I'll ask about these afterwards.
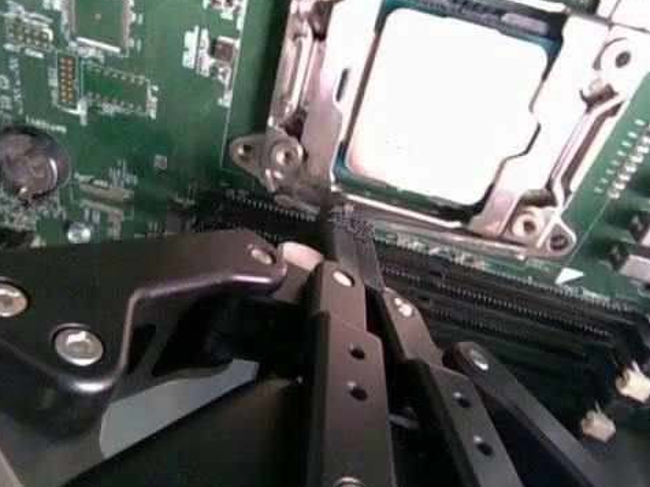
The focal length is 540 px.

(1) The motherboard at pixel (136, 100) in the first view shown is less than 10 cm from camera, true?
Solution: no
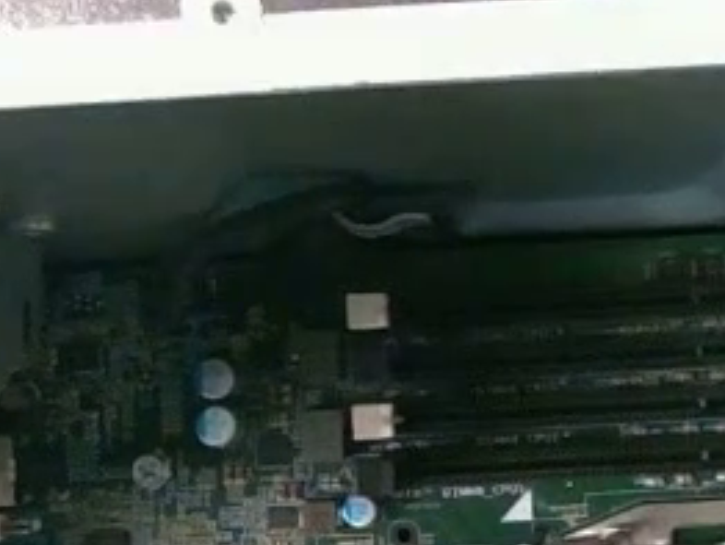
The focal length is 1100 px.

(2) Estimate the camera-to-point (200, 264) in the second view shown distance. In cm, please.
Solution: 22.4 cm
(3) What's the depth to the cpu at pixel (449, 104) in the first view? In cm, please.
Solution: 13.6 cm
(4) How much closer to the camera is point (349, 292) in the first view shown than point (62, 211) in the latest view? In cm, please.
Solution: 5.9 cm
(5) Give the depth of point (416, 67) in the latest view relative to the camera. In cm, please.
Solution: 7.2 cm
